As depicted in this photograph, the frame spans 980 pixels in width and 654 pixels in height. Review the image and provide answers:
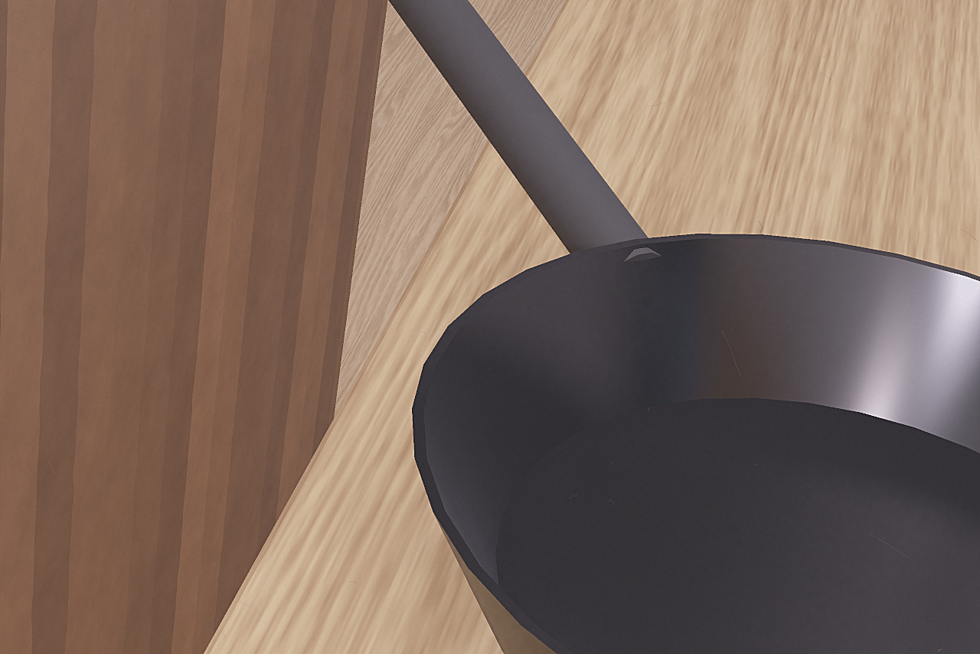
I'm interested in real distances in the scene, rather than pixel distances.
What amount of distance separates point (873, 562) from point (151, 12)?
79.2 centimetres

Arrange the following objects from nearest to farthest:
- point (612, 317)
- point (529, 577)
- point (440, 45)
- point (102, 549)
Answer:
point (529, 577) < point (612, 317) < point (440, 45) < point (102, 549)

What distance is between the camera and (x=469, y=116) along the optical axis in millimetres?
2824

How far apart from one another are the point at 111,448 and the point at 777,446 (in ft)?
2.80

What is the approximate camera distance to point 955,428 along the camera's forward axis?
599 mm

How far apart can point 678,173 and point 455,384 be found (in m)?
0.23

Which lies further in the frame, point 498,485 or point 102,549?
point 102,549

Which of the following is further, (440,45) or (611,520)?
(440,45)

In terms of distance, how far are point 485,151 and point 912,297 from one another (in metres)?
0.18

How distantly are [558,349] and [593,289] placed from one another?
0.073ft

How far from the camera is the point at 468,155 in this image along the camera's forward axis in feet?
8.93

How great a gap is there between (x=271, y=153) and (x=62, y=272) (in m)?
0.44

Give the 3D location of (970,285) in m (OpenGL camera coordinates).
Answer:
(0.143, 0.012, -0.600)

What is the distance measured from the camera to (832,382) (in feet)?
1.99

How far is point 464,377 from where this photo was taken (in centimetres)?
53.1

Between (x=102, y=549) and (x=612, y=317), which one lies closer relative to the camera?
(x=612, y=317)

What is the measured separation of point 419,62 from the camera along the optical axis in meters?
2.95

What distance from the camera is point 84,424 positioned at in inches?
50.95

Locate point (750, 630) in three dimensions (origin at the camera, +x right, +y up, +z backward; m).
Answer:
(0.066, -0.077, -0.509)

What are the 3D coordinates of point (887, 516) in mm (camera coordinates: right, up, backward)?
(111, -53, -561)

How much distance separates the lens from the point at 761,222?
71.0 cm

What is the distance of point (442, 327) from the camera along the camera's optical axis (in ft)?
2.03

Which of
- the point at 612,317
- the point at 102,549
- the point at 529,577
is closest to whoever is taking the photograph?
the point at 529,577
